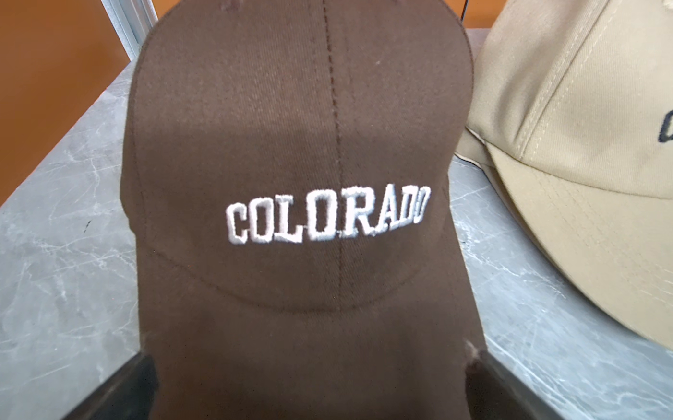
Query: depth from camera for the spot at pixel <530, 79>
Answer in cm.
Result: 18.9 cm
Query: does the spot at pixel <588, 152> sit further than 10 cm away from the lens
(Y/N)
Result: Y
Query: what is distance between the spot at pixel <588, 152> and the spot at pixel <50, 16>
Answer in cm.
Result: 44.7 cm
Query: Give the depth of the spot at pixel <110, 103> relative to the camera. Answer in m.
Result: 0.289 m
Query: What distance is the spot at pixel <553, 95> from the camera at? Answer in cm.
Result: 18.3 cm
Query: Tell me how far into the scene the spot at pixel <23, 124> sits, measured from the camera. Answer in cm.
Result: 25.5 cm
